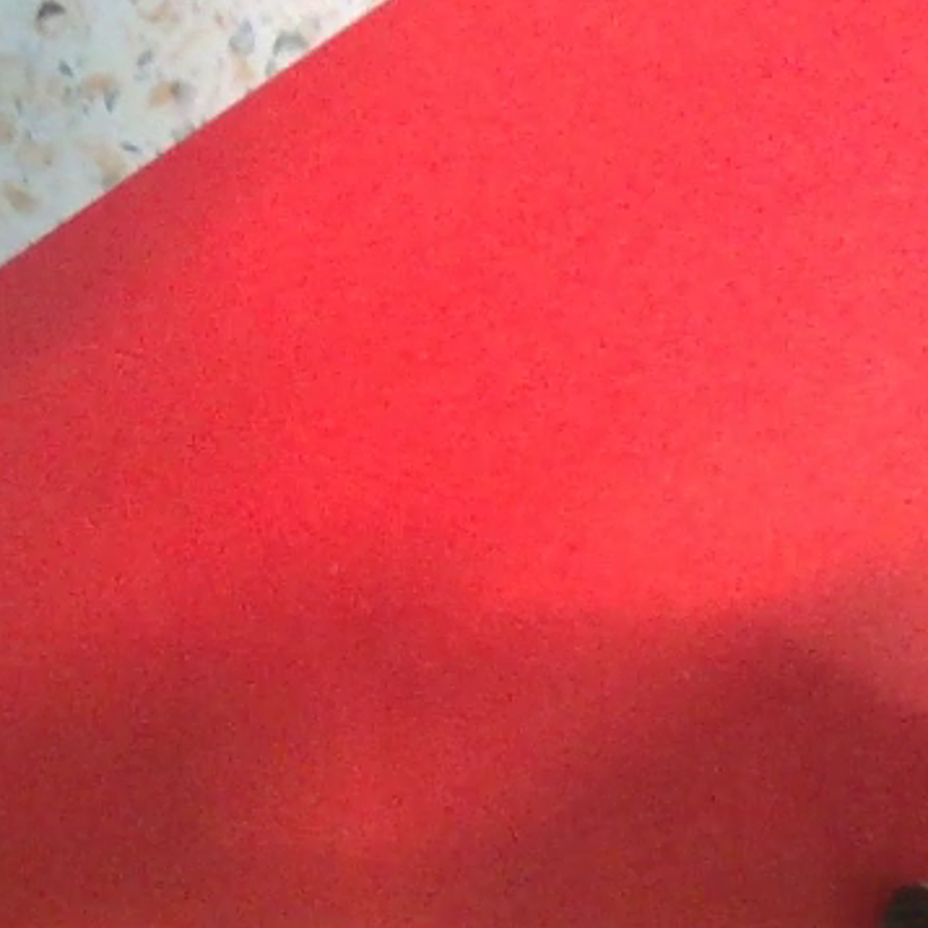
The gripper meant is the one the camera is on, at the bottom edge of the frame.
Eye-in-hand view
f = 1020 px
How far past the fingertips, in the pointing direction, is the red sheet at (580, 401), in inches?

0.6

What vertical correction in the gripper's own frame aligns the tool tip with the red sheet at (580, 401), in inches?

1.8 up

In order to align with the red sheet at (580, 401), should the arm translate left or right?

right

